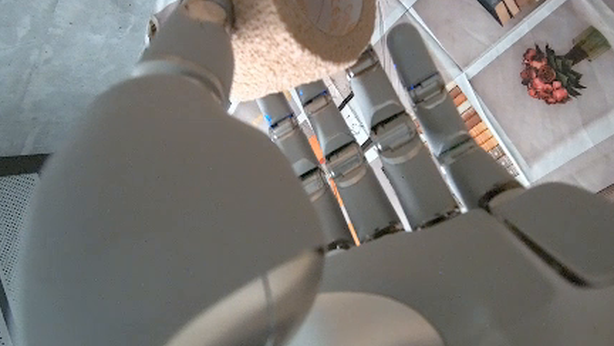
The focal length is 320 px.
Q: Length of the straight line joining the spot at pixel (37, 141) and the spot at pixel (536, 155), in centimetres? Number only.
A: 163.9
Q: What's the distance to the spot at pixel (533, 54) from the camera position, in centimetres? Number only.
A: 47.2
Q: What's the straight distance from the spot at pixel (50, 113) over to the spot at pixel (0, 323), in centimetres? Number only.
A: 64.6
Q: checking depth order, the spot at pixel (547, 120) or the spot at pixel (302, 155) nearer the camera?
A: spot at pixel (302, 155)
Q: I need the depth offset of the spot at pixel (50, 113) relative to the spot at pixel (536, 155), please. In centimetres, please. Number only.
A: 74.4
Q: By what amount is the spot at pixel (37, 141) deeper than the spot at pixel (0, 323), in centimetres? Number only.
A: 23.5
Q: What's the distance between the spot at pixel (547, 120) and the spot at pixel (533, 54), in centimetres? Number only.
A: 9.9
